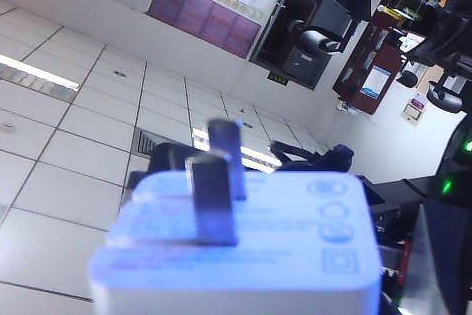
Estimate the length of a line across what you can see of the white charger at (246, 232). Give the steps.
Physical size ~ 4.6 cm
Edges: (108, 232), (373, 232)
Size in the image = 373 - 108 = 265 px
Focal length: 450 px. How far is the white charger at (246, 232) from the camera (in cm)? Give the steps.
Depth = focal length * physical size / size in the image = 450 * 4.6 / 265 = 7.8 cm
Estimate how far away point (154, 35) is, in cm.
609.7
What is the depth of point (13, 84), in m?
3.797
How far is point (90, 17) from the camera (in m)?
5.865
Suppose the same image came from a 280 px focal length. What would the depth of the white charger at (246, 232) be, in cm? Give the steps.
Depth = focal length * physical size / size in the image = 280 * 4.6 / 265 = 4.9 cm
